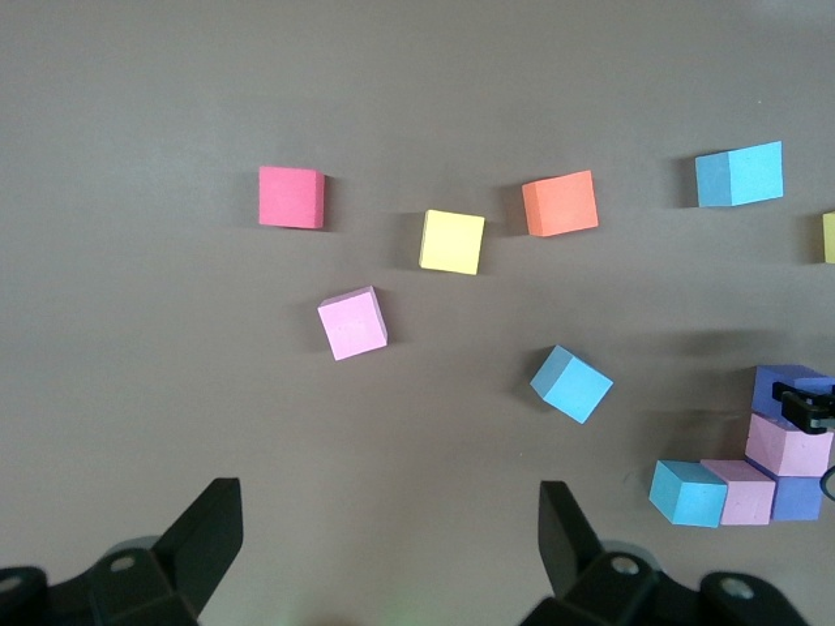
The gripper's remaining advance to be level with the pale pink block at (352, 318) is 394 mm.
The approach depth from the fingertips to the pink foam cube at (291, 194) is about 376 mm.
The gripper is lined up with the pale pink block at (352, 318) once it moves 65 mm left and 28 mm up.
Horizontally, the pink foam cube at (291, 194) is offset from the gripper to the left.
